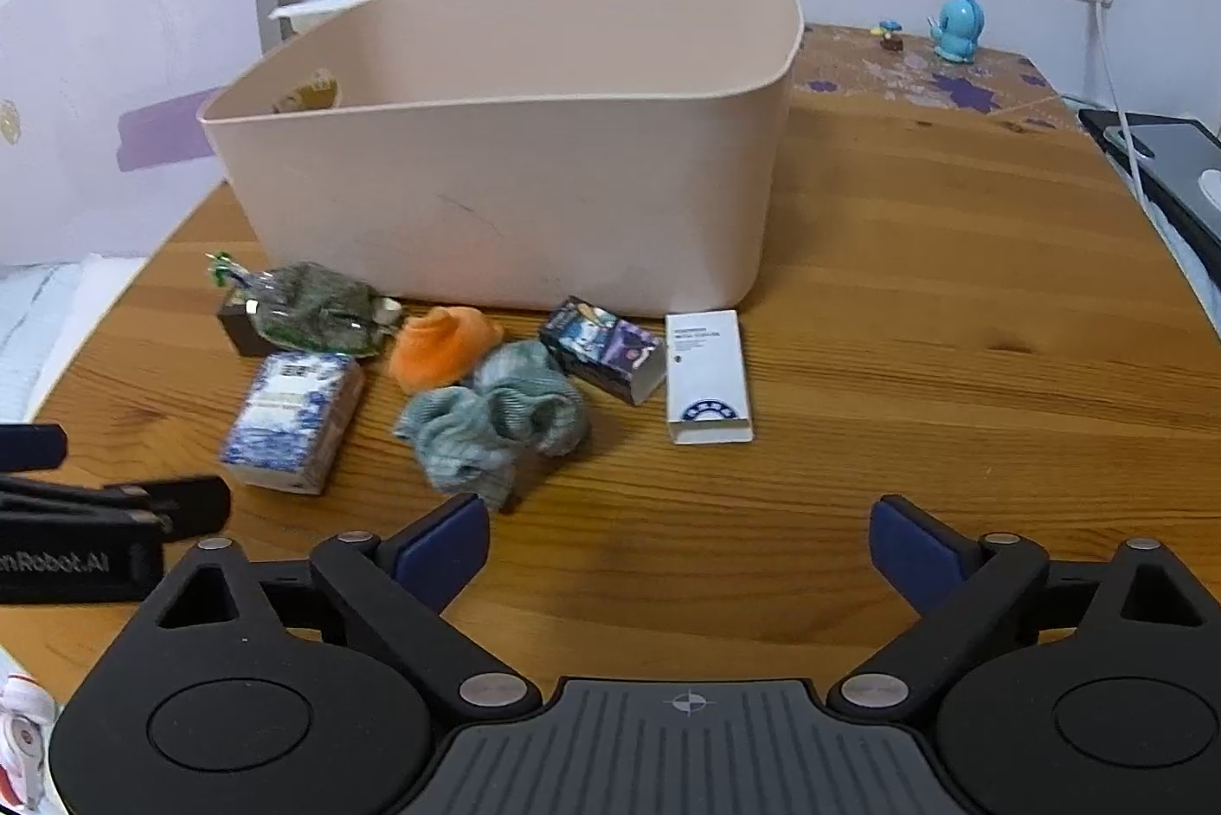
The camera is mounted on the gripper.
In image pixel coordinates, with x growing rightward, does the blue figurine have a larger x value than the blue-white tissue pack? yes
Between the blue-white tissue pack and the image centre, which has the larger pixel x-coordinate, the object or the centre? the centre
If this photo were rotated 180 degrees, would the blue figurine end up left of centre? yes
